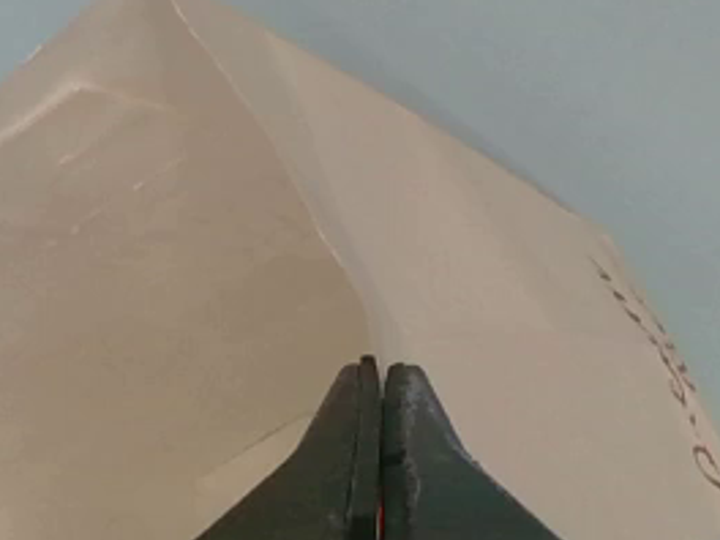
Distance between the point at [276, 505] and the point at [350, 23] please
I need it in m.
Roughly 0.381 metres.
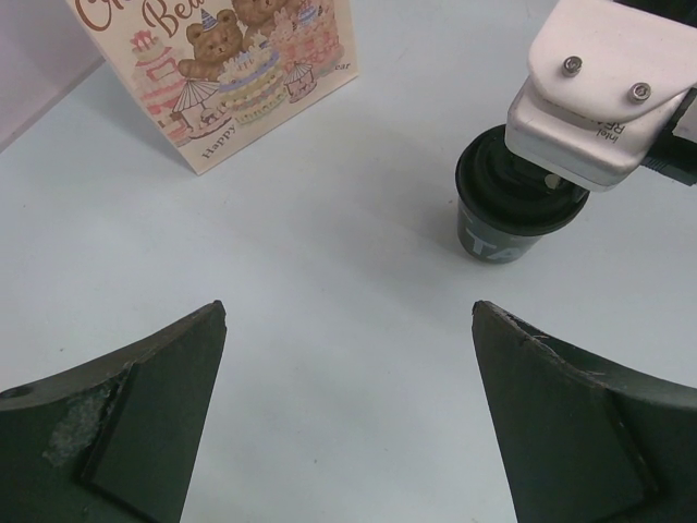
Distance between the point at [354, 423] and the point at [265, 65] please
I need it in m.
Roughly 0.323 metres.
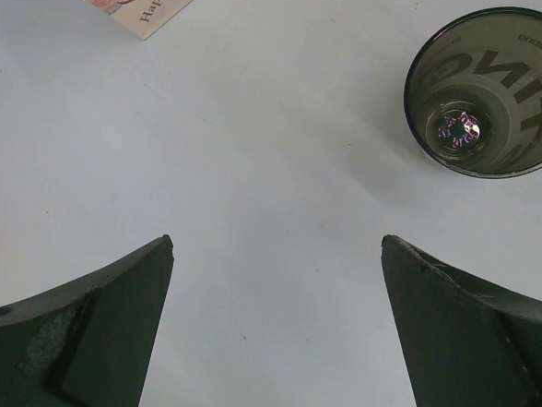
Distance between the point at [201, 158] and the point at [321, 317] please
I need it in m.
Roughly 0.175 metres.
